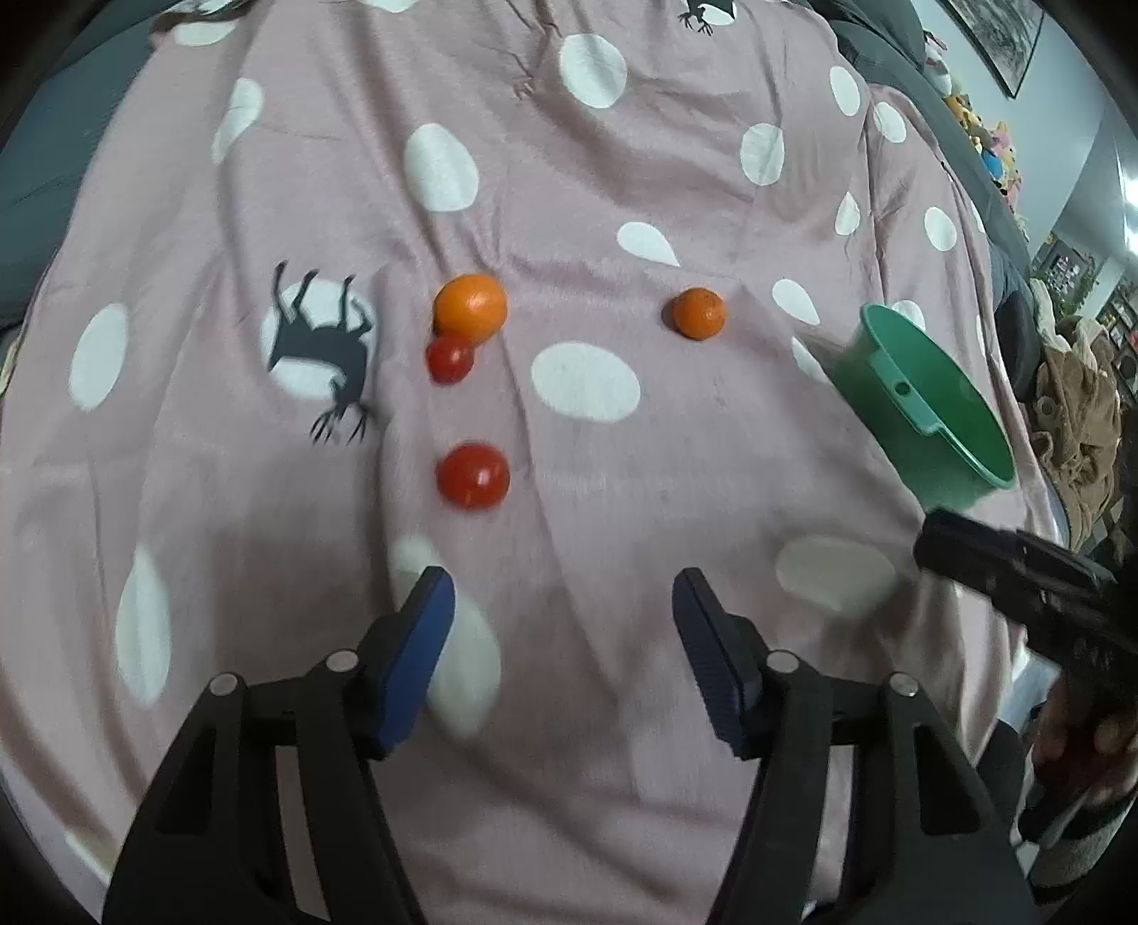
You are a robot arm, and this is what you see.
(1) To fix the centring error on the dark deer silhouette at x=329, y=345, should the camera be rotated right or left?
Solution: Left.
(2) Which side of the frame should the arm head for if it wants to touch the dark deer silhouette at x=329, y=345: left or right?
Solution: Left.
